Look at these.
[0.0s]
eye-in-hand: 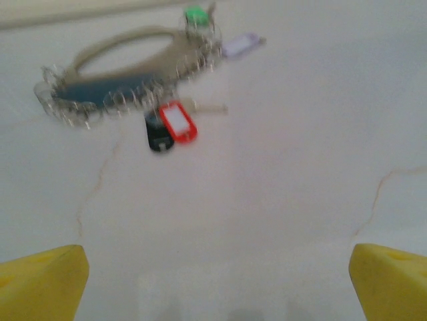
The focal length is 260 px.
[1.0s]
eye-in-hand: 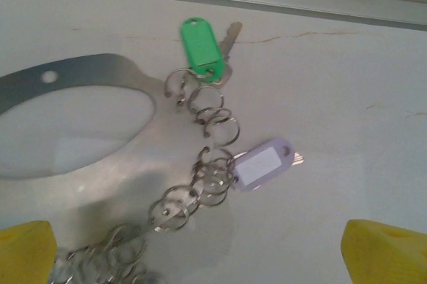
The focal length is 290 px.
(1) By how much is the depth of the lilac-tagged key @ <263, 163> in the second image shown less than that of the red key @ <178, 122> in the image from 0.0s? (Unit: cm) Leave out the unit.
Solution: 4
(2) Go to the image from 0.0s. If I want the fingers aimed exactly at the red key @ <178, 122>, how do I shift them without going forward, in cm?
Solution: left: 3, up: 0
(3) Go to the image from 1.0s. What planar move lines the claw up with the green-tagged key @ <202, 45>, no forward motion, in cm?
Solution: right: 0, up: 4
